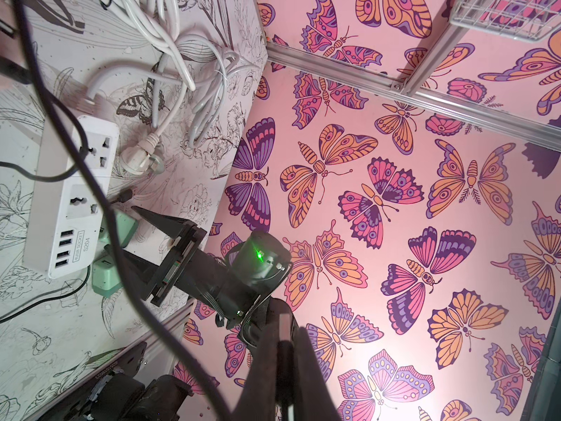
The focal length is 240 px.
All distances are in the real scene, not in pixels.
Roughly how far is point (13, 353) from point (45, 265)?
114 millimetres

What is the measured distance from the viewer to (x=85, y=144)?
23.0 cm

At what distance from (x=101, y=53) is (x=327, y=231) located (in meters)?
0.568

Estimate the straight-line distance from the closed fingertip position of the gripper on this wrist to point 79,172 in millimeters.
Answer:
254

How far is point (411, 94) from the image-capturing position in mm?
604

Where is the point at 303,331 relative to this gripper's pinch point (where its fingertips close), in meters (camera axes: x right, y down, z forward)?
(0.006, -0.006, -0.006)

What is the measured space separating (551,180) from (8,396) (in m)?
1.089

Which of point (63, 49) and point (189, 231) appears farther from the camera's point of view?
point (189, 231)

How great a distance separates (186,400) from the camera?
16.95 inches

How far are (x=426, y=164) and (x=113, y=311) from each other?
0.760 m

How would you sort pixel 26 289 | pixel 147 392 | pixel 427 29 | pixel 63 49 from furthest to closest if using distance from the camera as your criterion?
pixel 427 29, pixel 147 392, pixel 26 289, pixel 63 49

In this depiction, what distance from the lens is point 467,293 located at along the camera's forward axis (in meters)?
0.618

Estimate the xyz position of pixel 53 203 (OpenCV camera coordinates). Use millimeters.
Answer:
(-214, -7, 228)

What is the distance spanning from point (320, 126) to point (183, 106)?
15.72 inches

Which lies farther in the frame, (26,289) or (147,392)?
(147,392)

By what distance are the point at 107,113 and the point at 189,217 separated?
0.285m

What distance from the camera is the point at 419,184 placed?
63.3 cm

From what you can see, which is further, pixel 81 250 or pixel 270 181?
pixel 270 181

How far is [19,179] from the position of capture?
0.216 metres

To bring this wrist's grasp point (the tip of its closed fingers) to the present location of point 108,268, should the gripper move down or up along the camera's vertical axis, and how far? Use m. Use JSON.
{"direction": "down", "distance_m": 0.024}

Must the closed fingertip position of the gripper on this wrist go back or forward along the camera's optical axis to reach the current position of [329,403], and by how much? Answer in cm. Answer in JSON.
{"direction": "back", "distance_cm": 3.6}

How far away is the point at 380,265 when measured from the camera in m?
0.648

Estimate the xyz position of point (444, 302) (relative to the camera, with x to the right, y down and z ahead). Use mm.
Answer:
(442, 231, 625)

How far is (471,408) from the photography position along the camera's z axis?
2.017 feet

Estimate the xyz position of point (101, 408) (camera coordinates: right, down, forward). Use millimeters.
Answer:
(-287, 299, 393)

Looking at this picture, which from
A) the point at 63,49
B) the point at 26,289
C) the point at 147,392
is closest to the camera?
the point at 63,49

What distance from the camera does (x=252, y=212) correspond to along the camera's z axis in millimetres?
701
